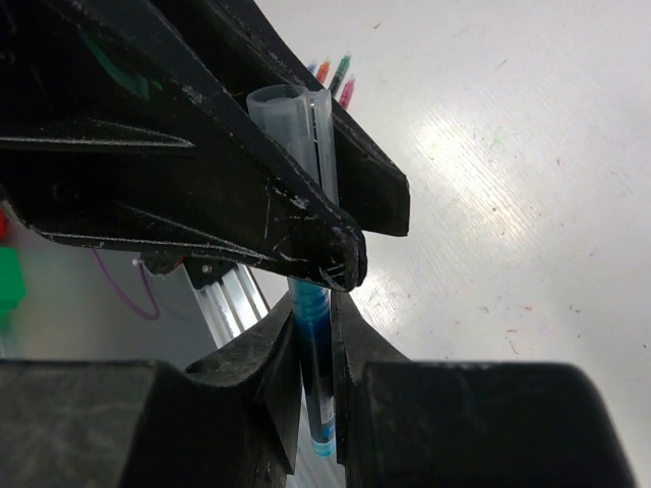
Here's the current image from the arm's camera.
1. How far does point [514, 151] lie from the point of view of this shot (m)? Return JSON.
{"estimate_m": 0.413}
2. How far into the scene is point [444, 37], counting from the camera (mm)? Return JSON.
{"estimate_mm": 463}
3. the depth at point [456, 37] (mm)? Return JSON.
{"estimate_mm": 457}
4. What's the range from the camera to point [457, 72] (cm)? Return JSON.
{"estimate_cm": 45.0}
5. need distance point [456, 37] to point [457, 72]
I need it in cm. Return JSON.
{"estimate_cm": 4.5}
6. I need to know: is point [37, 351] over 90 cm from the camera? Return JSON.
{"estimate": false}
